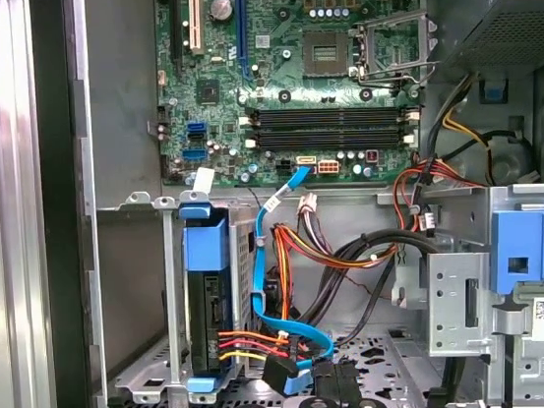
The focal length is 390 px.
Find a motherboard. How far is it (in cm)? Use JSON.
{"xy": [278, 82], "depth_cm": 36.3}
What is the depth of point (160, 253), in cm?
38.1
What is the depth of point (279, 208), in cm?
38.0
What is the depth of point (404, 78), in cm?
34.6
